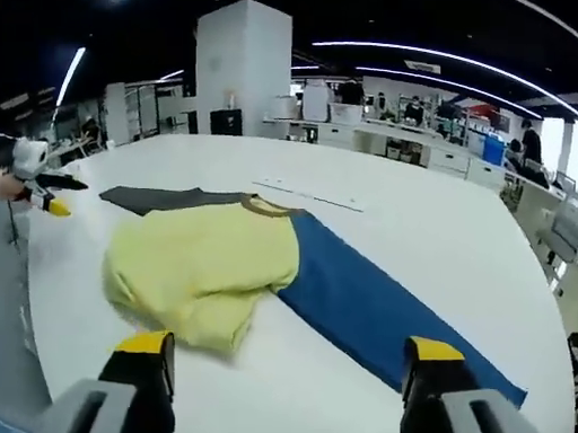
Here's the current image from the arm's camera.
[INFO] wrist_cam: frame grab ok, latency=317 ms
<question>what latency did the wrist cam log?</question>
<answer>317 ms</answer>
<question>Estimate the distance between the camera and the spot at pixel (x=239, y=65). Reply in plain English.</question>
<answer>The spot at pixel (x=239, y=65) appears at a camera distance of 8.2 feet.</answer>
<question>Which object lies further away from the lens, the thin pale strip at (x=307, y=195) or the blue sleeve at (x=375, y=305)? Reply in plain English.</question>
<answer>Of the thin pale strip at (x=307, y=195) and the blue sleeve at (x=375, y=305), the camera is farther from the thin pale strip.</answer>
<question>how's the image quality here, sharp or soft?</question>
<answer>It's fairly soft and low-res, with some blur.</answer>
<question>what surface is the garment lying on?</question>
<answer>a white tabletop</answer>
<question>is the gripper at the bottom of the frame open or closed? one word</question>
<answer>Open</answer>
